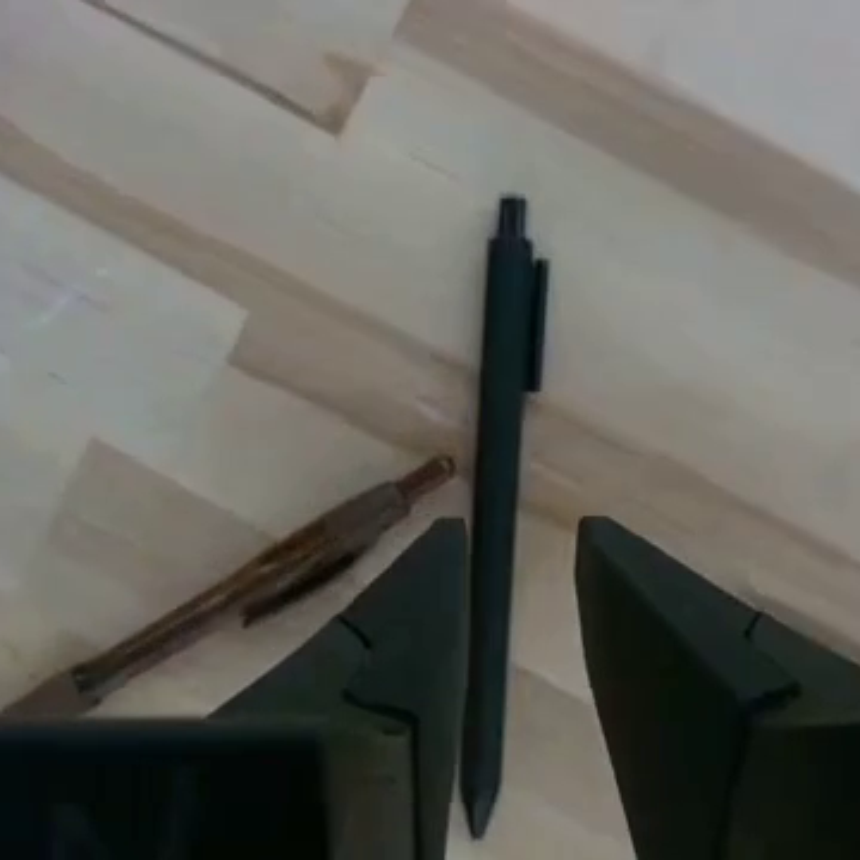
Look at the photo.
Quick check: is the black pen at (x=519, y=273) within 5 cm of the gripper's aim line? Return a boolean.
true
Which way across the photo must the black pen at (x=519, y=273) be dragged so that it reaches the brown pen at (x=306, y=560)? Answer right or left.
left
Within the camera frame, is the brown pen at (x=306, y=560) situated up or down from the black pen at (x=519, y=273)?
down
